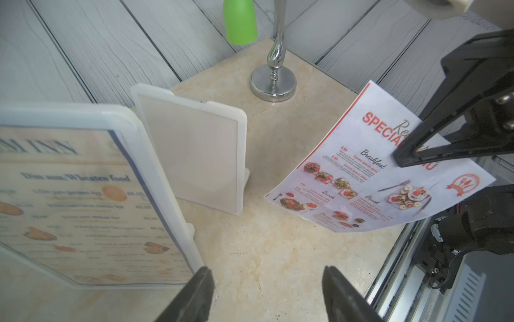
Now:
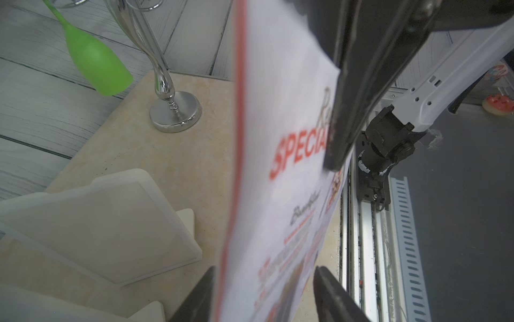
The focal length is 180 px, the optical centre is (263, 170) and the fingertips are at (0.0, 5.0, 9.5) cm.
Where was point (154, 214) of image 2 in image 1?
[230, 154]
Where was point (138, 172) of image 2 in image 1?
[240, 112]
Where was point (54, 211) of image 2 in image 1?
[171, 110]
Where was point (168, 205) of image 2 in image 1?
[243, 154]
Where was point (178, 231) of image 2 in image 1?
[237, 179]
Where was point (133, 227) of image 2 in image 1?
[210, 155]
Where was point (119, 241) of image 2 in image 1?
[194, 160]
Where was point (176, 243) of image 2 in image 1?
[228, 188]
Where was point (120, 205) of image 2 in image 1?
[213, 132]
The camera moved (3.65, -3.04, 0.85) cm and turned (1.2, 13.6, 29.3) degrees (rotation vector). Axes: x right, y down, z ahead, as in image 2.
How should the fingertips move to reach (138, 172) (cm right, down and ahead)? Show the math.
Same point in image 1: (240, 112)
Lens distortion: small, but non-square pixels can throw off triangulation
Estimated depth ≈ 20.8 cm
Right of the camera ≈ -14.6 cm
Down from the camera ≈ 0.2 cm
From the fingertips = (right, down, depth) - fingertips = (-14.6, 0.2, 20.8) - (0.0, 5.0, 9.5) = (-14.6, -4.8, 11.3) cm
Between the fingers? no
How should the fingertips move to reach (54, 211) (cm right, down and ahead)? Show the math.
Same point in image 1: (171, 110)
Lens distortion: small, but non-square pixels can throw off triangulation
Estimated depth ≈ 19.7 cm
Right of the camera ≈ -23.0 cm
Down from the camera ≈ 4.1 cm
From the fingertips = (right, down, depth) - fingertips = (-23.0, 4.1, 19.7) - (0.0, 5.0, 9.5) = (-23.0, -0.9, 10.2) cm
Between the fingers? no
